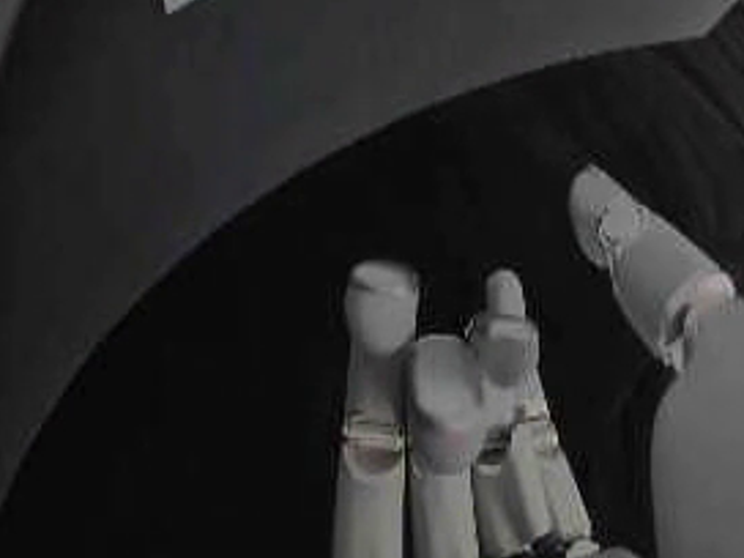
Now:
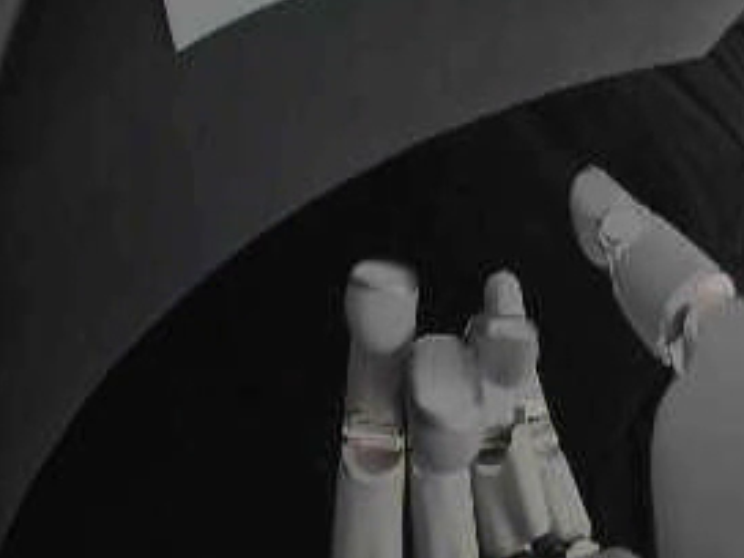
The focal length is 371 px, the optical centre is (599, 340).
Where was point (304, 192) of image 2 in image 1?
[297, 160]
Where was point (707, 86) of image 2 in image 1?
[706, 66]
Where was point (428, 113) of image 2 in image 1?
[422, 81]
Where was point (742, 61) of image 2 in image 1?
[742, 43]
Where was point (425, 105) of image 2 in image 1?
[420, 73]
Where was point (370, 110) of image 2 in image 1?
[364, 76]
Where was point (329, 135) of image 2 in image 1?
[322, 101]
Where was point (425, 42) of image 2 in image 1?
[420, 8]
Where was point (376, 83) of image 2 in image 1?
[370, 48]
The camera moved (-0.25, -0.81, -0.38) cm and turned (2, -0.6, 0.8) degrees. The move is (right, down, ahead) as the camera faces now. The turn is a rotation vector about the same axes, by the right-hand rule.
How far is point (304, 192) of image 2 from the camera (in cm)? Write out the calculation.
In image 1: (297, 160)
Lens distortion: too large to triangulate
Depth ≈ 22.4 cm
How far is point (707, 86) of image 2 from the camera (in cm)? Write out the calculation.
In image 1: (706, 66)
Lens distortion: too large to triangulate
Depth ≈ 175.9 cm
